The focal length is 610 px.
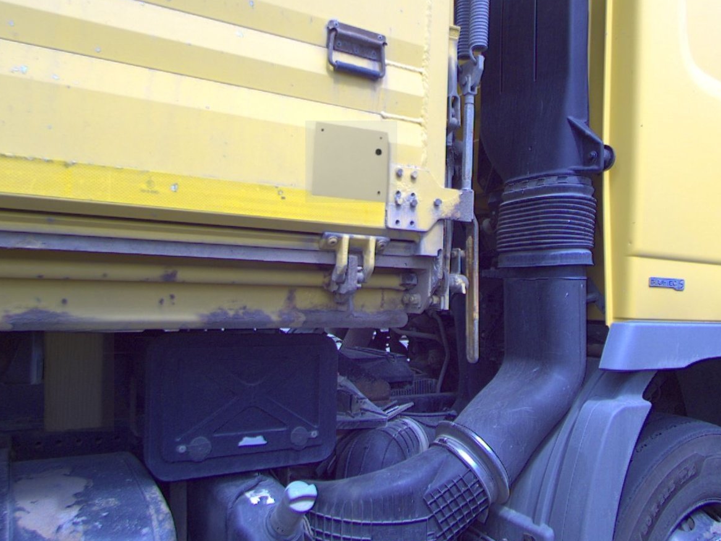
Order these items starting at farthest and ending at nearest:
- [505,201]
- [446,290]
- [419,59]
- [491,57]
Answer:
[446,290] → [505,201] → [419,59] → [491,57]

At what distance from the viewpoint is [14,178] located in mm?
1212

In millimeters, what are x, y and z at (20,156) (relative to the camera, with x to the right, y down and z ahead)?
(-669, -215, 1219)

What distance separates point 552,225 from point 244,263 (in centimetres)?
84

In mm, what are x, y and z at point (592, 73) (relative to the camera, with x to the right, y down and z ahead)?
(622, -505, 1617)

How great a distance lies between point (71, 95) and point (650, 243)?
1428 millimetres

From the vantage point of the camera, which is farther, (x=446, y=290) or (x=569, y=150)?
(x=446, y=290)

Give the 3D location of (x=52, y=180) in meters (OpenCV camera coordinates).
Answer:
(-0.62, -0.17, 1.25)

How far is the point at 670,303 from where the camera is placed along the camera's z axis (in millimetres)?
1761

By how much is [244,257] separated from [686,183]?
1.21 m

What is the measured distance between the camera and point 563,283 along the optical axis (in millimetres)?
1617

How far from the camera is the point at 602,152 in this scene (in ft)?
5.25

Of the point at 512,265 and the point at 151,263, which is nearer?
the point at 151,263

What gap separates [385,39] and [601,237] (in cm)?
80

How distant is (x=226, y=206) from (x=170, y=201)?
0.13 meters

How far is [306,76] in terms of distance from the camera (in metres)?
1.19

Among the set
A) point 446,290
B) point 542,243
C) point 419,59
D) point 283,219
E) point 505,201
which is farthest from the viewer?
point 446,290

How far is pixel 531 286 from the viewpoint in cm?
169

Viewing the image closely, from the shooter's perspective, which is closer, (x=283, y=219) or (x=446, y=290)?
(x=283, y=219)

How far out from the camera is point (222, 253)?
1.23 m

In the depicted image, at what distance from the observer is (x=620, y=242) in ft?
5.62

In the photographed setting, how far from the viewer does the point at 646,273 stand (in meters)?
1.58

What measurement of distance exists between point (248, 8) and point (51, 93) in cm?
44
